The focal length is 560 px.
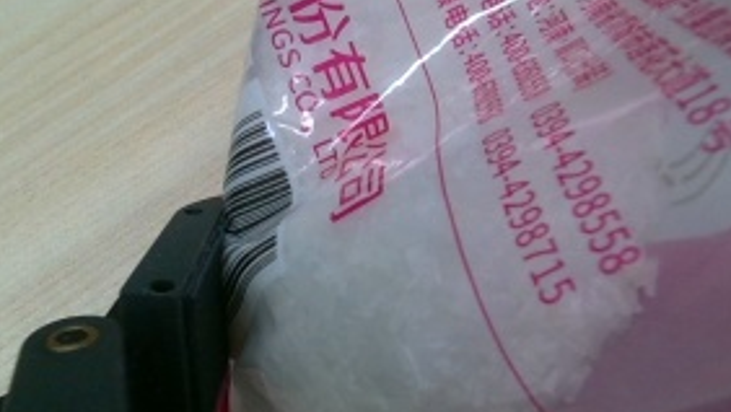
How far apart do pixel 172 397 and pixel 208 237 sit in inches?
0.97

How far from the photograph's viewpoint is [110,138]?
0.408ft

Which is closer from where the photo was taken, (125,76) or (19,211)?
(19,211)

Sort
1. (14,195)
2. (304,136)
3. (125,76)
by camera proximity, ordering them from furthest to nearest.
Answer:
(125,76) > (14,195) > (304,136)

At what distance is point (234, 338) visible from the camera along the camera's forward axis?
7.9 cm

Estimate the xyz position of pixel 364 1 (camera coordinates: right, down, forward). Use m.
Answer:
(0.000, -0.035, 0.100)

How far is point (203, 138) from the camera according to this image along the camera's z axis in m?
0.126

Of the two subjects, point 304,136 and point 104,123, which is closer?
point 304,136

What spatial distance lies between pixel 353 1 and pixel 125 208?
6.2 cm

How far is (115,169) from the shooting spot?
120 mm

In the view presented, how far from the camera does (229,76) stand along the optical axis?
136mm

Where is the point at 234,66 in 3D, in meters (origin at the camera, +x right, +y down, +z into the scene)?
(-0.032, -0.034, 0.138)

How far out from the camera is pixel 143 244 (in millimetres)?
110

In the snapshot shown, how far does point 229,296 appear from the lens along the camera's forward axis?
81 mm

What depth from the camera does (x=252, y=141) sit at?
0.313 ft

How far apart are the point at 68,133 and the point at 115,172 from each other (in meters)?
0.017

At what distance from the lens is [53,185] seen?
0.384ft

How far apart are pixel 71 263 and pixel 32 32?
71mm

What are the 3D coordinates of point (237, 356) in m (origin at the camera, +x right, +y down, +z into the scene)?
(-0.018, 0.022, 0.078)

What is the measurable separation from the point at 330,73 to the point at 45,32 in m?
0.091

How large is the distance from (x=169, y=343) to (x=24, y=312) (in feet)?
0.168

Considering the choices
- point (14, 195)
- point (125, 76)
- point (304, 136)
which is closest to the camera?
point (304, 136)
